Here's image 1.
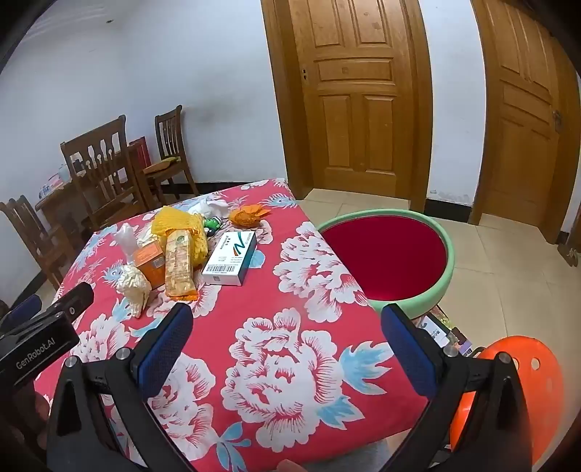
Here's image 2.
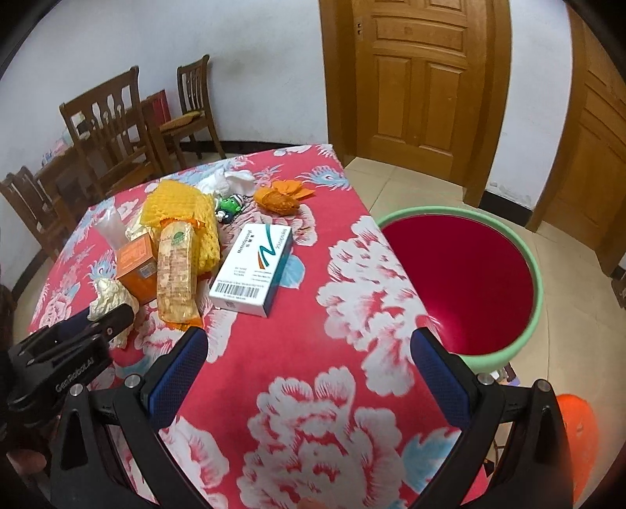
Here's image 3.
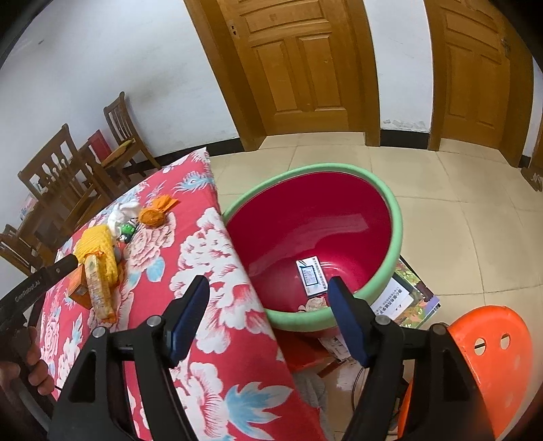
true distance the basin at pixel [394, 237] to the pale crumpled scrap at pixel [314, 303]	0.26 m
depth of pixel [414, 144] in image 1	1.21 m
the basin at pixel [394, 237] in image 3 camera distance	0.19 m
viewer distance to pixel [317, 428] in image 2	0.13 m
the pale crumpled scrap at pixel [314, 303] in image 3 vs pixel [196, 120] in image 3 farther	pixel [196, 120] in image 3
